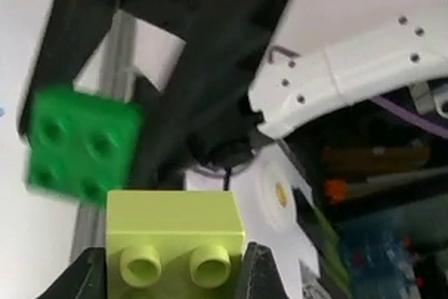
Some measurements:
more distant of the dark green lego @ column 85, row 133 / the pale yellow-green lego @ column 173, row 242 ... dark green lego
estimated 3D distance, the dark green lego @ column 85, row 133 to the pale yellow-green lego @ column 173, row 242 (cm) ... 6.2
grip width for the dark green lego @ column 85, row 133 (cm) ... 3.3
